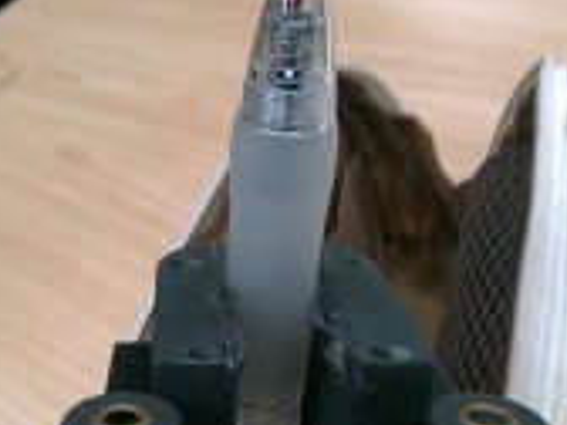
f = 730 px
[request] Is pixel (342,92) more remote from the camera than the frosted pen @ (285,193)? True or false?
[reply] True
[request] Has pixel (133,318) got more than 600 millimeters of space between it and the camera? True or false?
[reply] False
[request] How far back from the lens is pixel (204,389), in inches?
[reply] About 3.0 inches
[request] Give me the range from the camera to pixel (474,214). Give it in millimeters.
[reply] About 199 millimeters
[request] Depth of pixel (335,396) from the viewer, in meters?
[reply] About 0.083 meters
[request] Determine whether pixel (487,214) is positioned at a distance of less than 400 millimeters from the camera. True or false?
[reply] True
